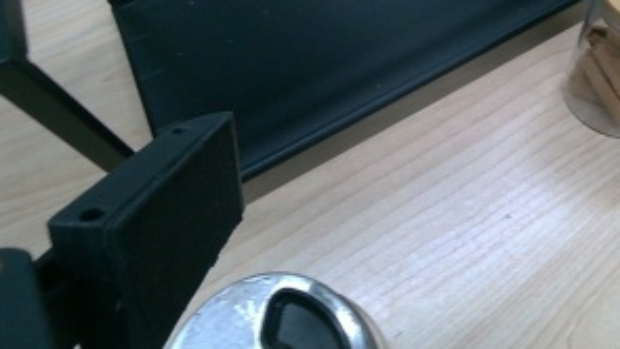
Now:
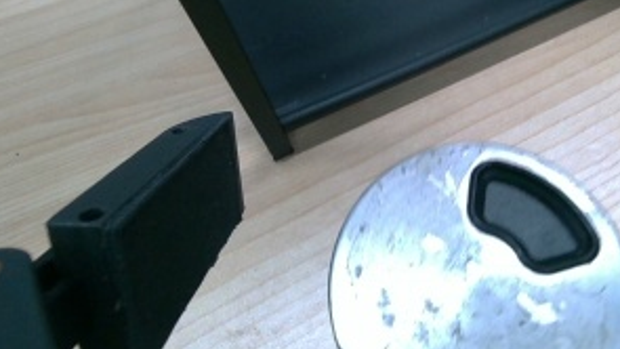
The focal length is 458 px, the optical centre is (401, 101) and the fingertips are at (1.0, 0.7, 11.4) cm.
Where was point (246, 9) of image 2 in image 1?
[165, 86]
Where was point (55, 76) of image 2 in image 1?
out of view
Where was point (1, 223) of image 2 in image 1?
out of view
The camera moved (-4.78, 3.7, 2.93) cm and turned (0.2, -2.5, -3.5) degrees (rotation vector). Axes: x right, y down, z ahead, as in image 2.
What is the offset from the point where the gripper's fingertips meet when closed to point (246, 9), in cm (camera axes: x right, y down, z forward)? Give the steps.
In image 1: (165, 86)
Lens distortion: small
Without the rotation = (165, 86) rotated by (-0.2, 2.5, 3.5) degrees = (191, 74)
Disparity in y = 74 − 9 = 65 px
Pixels from centre = 74 − 101 = -27 px
Depth = (focal length × move down − pixels from centre × move ahead) / disparity = (458 × 3.7 − (-27) × 2.93) / 65 = (1694.6 − (-79.11)) / 65 = 1773.71 / 65 = 27.3 cm
Right of the camera = (x − centre x) × depth / focal length = (246 − 401) × 27.3 / 458 = -9.2 cm
Down from the camera = (y − centre y) × depth / focal length = (9 − 101) × 27.3 / 458 = -5.5 cm
Offset = (right, down, depth) − fingertips = (-9.2, -5.5, 27.3) − (1.0, 0.7, 11.4) = (-10.2, -6.2, 15.9) cm
Between the fingers? no
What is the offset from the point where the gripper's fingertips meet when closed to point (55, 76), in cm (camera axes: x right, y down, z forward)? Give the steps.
In image 1: out of view, so can't triangulate
Depth by eye ≈ 26.2 cm
Right of the camera ≈ -20.0 cm
Down from the camera ≈ -1.4 cm
Offset = (right, down, depth) − fingertips = (-20.0, -1.4, 26.2) − (1.0, 0.7, 11.4) = (-21.0, -2.1, 14.8) cm
Between the fingers? no
